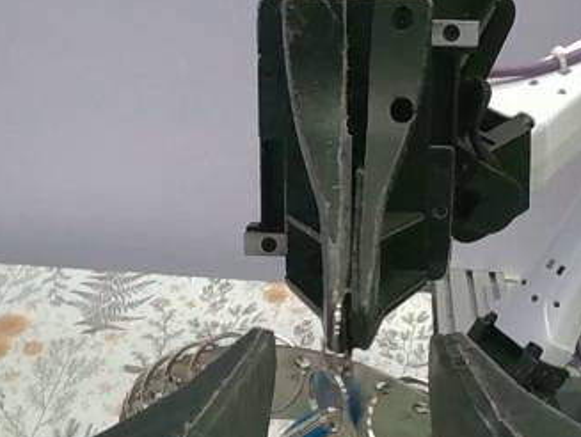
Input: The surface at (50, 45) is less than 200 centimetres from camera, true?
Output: yes
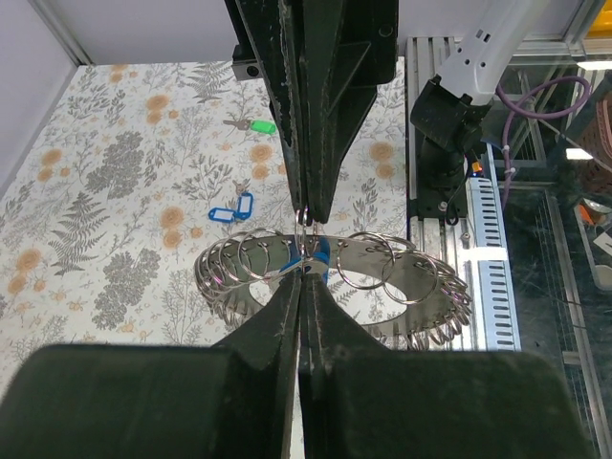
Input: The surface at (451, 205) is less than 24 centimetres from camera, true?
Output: no
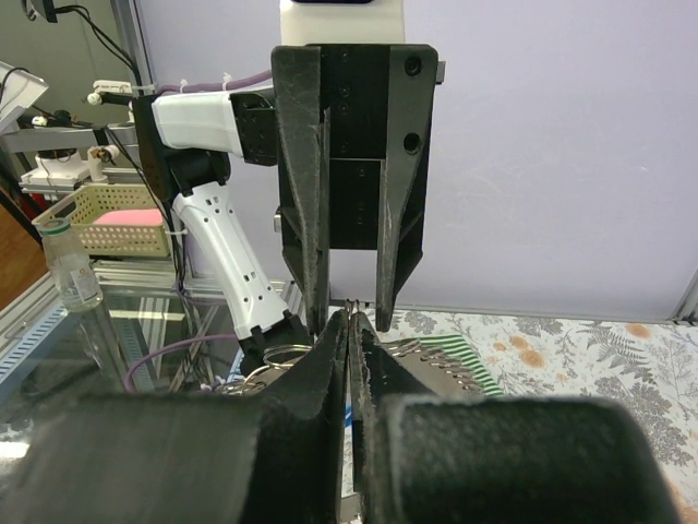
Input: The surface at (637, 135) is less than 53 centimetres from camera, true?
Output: no
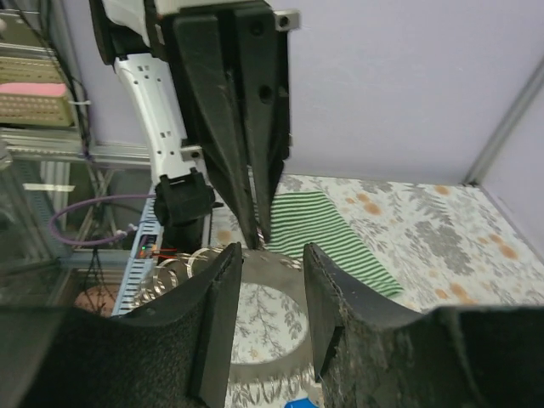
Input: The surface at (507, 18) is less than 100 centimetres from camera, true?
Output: yes
